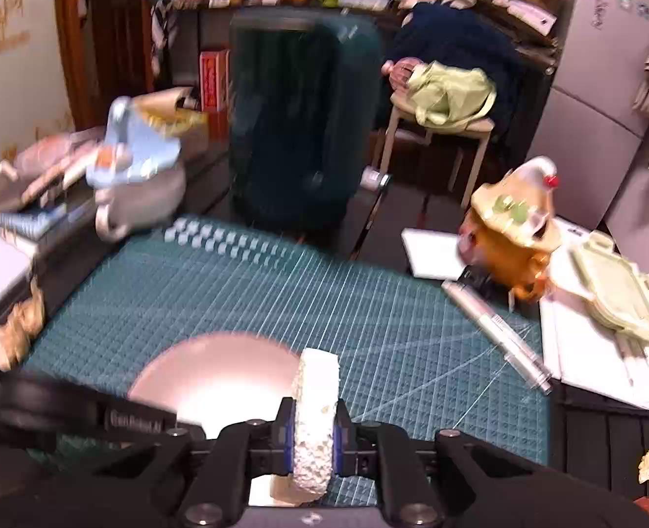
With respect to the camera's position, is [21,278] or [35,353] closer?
[35,353]

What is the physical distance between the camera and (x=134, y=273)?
0.321 m

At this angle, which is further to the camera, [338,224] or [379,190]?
[379,190]

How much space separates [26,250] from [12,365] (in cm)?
16.1

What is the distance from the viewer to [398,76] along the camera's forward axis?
1.087 meters

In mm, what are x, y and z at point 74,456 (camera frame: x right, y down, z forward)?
(-173, 124, 181)

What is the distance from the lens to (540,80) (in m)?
1.219

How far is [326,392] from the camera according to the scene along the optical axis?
0.374ft

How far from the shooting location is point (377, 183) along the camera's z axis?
0.483 meters

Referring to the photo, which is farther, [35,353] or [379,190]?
[379,190]

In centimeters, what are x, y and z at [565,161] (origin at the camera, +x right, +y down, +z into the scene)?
(109.0, -51.2, 136.0)

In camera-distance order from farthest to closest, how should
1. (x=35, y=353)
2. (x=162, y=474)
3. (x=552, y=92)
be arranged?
1. (x=552, y=92)
2. (x=35, y=353)
3. (x=162, y=474)

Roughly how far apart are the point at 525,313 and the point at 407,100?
0.925m

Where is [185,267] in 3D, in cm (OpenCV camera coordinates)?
(-13.3, 0.1, 33.4)

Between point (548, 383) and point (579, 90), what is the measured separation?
152.1 centimetres

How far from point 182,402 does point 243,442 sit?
13.7cm

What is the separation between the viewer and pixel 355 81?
0.801 feet

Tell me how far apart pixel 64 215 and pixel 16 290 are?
0.108m

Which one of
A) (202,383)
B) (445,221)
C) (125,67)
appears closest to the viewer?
(202,383)

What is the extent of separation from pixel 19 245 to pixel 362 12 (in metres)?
1.633

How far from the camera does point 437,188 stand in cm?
151.0

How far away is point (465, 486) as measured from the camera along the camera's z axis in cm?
5.8

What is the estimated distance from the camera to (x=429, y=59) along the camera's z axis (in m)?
1.083
